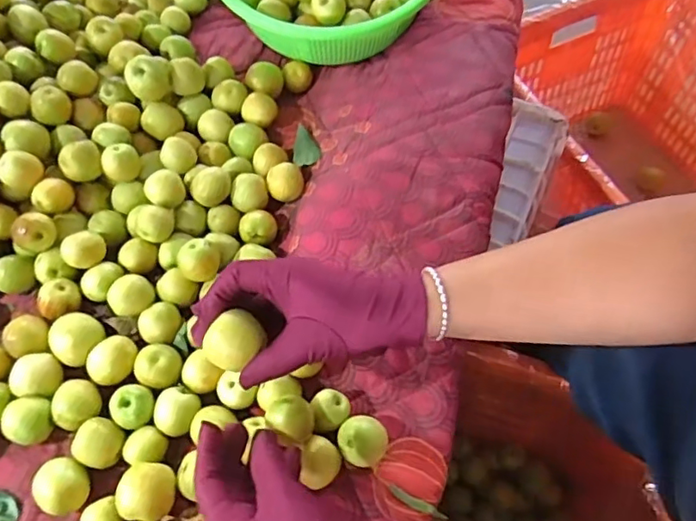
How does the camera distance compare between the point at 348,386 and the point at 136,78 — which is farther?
the point at 136,78

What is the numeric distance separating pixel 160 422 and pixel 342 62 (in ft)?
1.46

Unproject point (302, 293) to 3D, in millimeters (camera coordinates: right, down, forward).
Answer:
(-30, 21, 365)

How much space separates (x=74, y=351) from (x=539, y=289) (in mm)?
379

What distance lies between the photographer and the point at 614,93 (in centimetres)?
110.4

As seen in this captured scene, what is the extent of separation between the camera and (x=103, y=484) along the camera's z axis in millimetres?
443

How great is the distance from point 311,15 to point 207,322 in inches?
15.54

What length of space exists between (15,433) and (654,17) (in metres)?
1.11

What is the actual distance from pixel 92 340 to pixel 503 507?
558mm

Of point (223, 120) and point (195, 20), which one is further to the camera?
point (195, 20)

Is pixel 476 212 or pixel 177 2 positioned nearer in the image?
pixel 476 212

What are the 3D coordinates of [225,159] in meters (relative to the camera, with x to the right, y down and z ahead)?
(-0.130, -0.108, 0.595)

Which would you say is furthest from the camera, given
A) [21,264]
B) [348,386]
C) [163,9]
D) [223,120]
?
[163,9]

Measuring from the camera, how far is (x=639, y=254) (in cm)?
35.9

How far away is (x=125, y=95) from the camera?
0.61m

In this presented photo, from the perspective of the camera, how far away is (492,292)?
1.188ft

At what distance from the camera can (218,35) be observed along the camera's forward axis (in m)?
0.73

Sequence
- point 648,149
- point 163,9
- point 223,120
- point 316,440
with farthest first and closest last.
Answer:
point 648,149
point 163,9
point 223,120
point 316,440

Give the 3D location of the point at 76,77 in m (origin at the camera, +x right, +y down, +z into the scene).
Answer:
(-0.287, -0.193, 0.587)

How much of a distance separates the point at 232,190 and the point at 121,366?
193mm

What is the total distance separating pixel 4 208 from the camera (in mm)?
545

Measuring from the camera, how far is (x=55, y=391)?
1.548ft

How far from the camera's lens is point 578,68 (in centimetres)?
102.1
